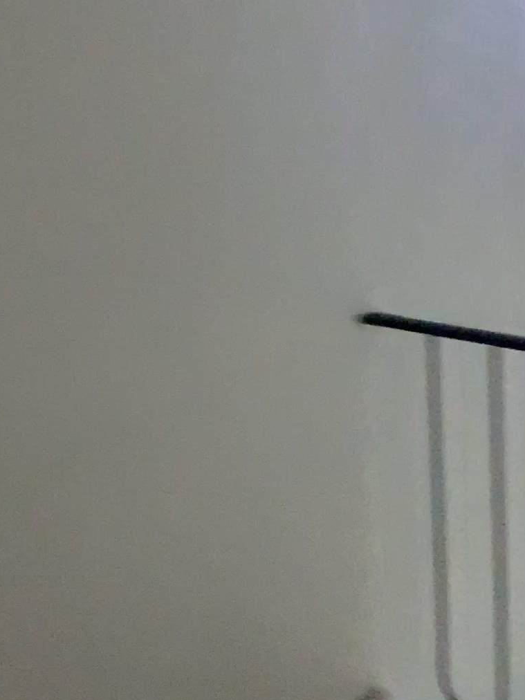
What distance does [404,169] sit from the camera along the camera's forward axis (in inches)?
90.4

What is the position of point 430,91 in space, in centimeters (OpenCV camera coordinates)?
(36, -55, 231)

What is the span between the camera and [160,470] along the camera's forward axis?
1.98 m

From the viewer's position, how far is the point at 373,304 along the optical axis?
2.30 metres

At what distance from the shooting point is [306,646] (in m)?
2.33

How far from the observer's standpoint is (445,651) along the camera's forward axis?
2635 mm

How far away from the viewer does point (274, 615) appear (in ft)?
7.37

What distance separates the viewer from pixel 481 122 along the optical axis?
246 centimetres

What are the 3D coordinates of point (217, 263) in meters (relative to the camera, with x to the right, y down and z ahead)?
(-0.08, -0.16, 1.99)

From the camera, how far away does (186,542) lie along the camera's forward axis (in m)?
2.05

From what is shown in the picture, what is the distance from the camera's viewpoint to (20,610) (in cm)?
182

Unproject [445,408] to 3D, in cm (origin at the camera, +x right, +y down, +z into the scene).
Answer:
(42, 13, 254)
